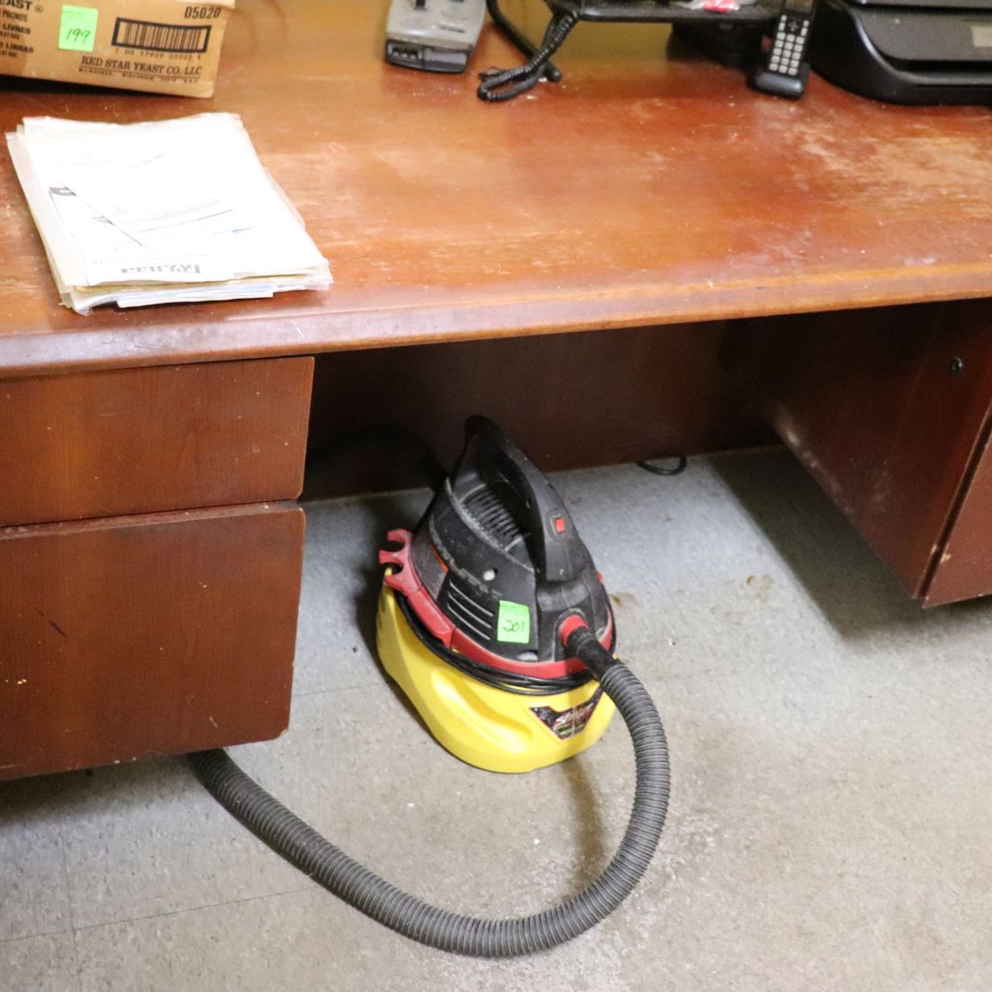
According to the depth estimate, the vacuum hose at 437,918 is 1.96 metres from the camera.
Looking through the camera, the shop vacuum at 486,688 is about 2.15 metres away.
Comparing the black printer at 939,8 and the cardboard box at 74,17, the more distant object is the black printer.
